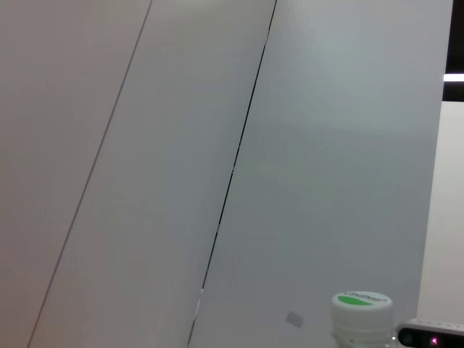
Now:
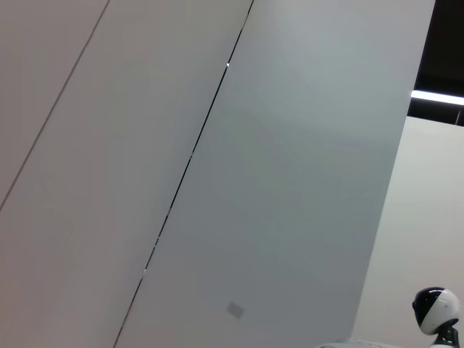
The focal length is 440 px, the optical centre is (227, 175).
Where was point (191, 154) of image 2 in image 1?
[233, 168]
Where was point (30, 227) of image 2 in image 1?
[93, 258]
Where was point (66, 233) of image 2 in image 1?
[125, 260]
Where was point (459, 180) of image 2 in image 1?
out of view
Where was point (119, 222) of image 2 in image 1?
[172, 245]
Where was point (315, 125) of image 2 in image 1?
[350, 126]
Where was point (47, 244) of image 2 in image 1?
[109, 272]
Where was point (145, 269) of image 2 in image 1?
[202, 288]
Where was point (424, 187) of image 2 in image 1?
out of view
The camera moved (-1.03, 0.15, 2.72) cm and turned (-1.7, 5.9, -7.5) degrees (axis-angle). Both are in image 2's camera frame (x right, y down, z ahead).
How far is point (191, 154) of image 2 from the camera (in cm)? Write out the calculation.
Same point in image 1: (233, 168)
Lens distortion: small
Without the rotation = (233, 168) rotated by (1.7, -5.9, 7.5) degrees = (189, 153)
Shift in x = 189 - 191 = -2 px, too small to triangulate
Depth: about 93.6 cm
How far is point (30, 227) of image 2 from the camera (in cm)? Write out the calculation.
Same point in image 1: (93, 258)
Lens distortion: small
Without the rotation = (93, 258) rotated by (1.7, -5.9, 7.5) degrees = (33, 226)
Shift in x = 33 - 30 = 3 px, too small to triangulate
Depth: about 55.9 cm
